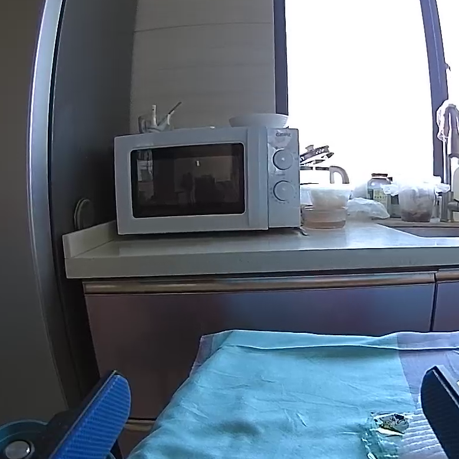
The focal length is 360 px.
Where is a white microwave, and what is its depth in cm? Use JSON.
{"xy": [198, 179], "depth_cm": 81.2}
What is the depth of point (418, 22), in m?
1.204
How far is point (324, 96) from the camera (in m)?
1.244
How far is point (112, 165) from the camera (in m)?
0.924
